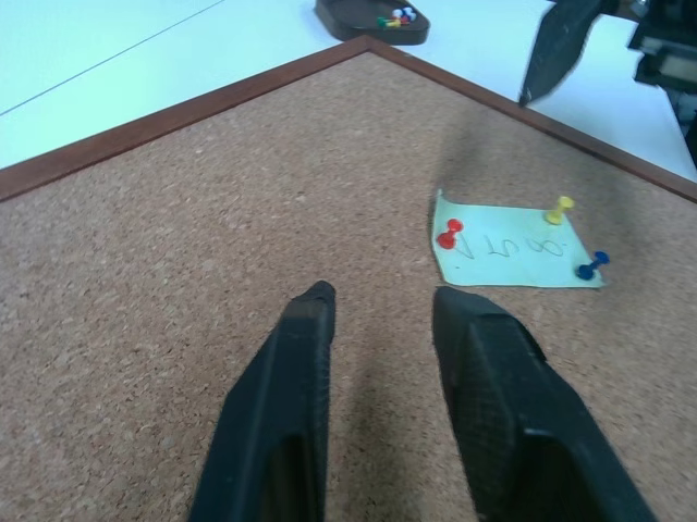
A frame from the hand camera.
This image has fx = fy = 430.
What is the depth value of the blue pushpin at pixel <590, 269>?
Answer: 7.0 inches.
What is the depth value of the spot at <184, 409>?
Answer: 4.9 inches.
What is the depth value of the red pushpin at pixel <449, 233>?
Answer: 7.3 inches.
What is the depth value of the spot at <365, 362>?
Answer: 5.6 inches.
What is the depth value of the spot at <208, 123>?
Answer: 8.8 inches.
What is the depth value of the spot at <126, 412>?
Answer: 4.8 inches.
Say how far the spot at <126, 412> is from the red pushpin at pixel <449, 233>.
Answer: 5.4 inches.
